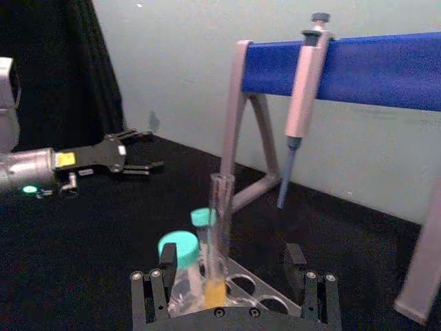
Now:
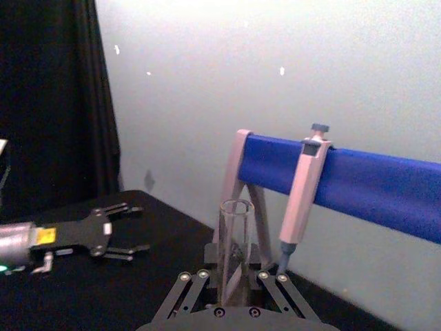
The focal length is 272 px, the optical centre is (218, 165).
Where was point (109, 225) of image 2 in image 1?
[123, 147]
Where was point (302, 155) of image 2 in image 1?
[303, 47]
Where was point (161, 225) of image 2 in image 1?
[171, 159]
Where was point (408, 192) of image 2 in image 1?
[409, 66]
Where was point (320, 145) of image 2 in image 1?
[320, 34]
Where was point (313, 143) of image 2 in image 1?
[313, 33]
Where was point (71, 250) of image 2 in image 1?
[91, 170]
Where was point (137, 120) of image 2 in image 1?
[133, 60]
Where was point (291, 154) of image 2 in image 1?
[293, 54]
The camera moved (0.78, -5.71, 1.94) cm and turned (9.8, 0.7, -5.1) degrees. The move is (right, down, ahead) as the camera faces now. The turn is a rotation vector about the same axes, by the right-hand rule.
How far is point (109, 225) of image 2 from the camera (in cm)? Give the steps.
Same point in image 1: (123, 147)
Lens distortion: small
Corrected for the turn = (123, 147) rotated by (-9.8, -0.7, 5.1) degrees = (119, 185)
Parallax in y = 185 - 225 = -40 px
Pixels from centre = 185 - 165 = 20 px
Depth = (focal length · move down - pixels from centre · move ahead) / parallax = (272 · (-5.71) - 20 · 1.94) / (-40) = (-1553.12 - 38.8) / (-40) = -1591.92 / (-40) = 39.8 cm
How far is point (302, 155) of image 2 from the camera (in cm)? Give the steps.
Same point in image 1: (303, 47)
Lens distortion: small
Corrected for the turn = (303, 47) rotated by (-9.8, -0.7, 5.1) degrees = (302, 106)
Parallax in y = 106 - 155 = -49 px
Pixels from centre = 106 - 165 = -59 px
Depth = (focal length · move down - pixels from centre · move ahead) / parallax = (272 · (-5.71) - (-59) · 1.94) / (-49) = (-1553.12 - (-114.46)) / (-49) = -1438.66 / (-49) = 29.4 cm
